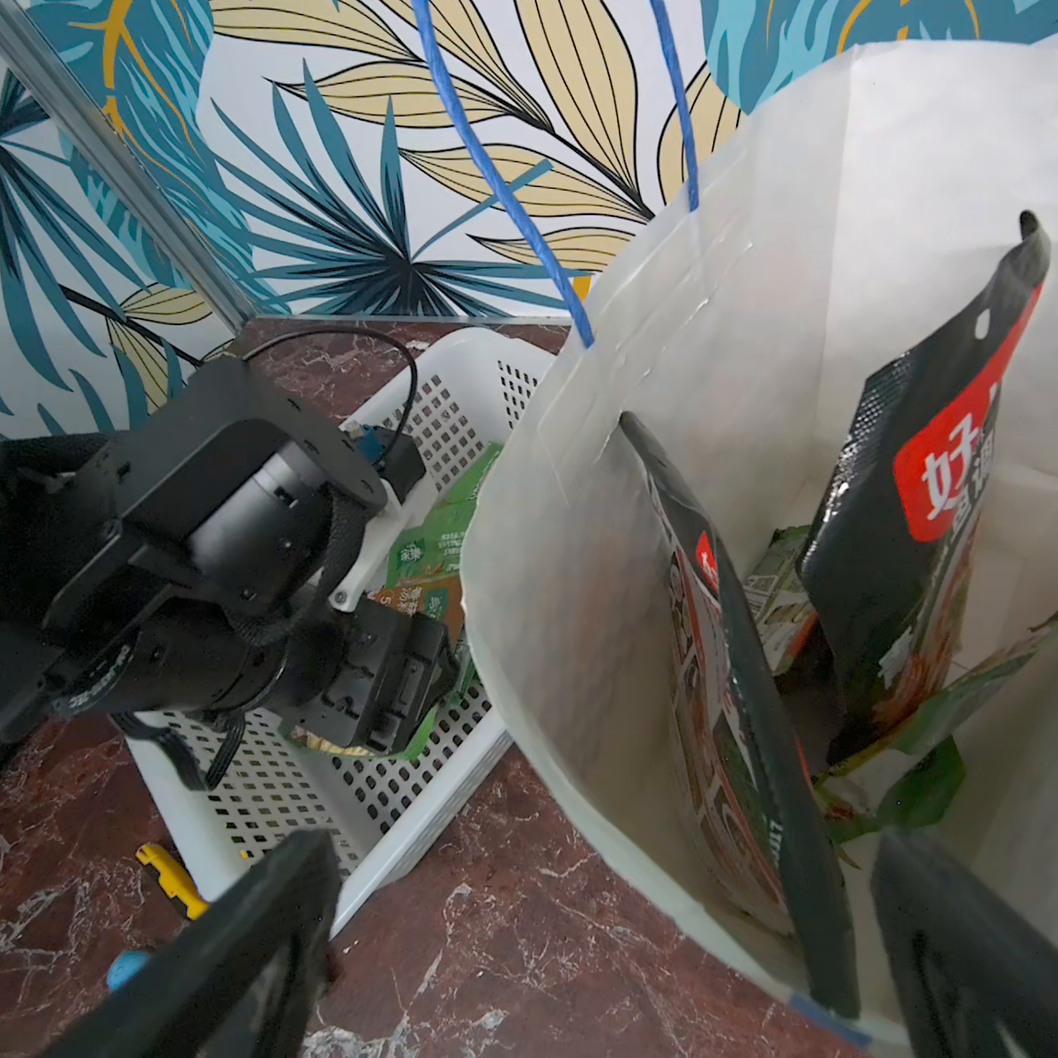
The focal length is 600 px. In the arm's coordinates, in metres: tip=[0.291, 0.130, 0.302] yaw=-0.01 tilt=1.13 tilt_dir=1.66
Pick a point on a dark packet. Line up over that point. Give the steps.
Dark packet: at (752, 733)
Going straight down, the gripper lands at: (714, 969)
Error right in the image ≈ 0.028 m
Error up in the image ≈ 0.033 m
Image right, in the arm's axes = (cos(yaw), sin(yaw)) = (cos(-0.01), sin(-0.01)) = (1.000, -0.010)
Image up, in the arm's axes = (-sin(yaw), cos(yaw)) = (0.010, 1.000)
Move = error right × image right + error up × image up = 0.028 × (1.000, -0.010) + 0.033 × (0.010, 1.000) = (0.028, 0.033) m
Goal = tip + move = (0.291, 0.130) + (0.028, 0.033) = (0.319, 0.163) m
Length of the move = √(0.028² + 0.033²) = 0.043 m
Lined up already (within 0.02 m)? 0.043 ≥ 0.02, so no
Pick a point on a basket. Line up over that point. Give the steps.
Basket: at (223, 835)
Going straight down, the gripper lands at: (714, 969)
Error right in the image ≈ -0.249 m
Error up in the image ≈ 0.050 m
Image right, in the arm's axes = (cos(yaw), sin(yaw)) = (cos(-0.01), sin(-0.01)) = (1.000, -0.010)
Image up, in the arm's axes = (-sin(yaw), cos(yaw)) = (0.010, 1.000)
Move = error right × image right + error up × image up = -0.249 × (1.000, -0.010) + 0.050 × (0.010, 1.000) = (-0.248, 0.052) m
Goal = tip + move = (0.291, 0.130) + (-0.248, 0.052) = (0.043, 0.182) m
Length of the move = √((-0.248)² + 0.052²) = 0.253 m
Lined up already (within 0.02 m)? 0.253 ≥ 0.02, so no
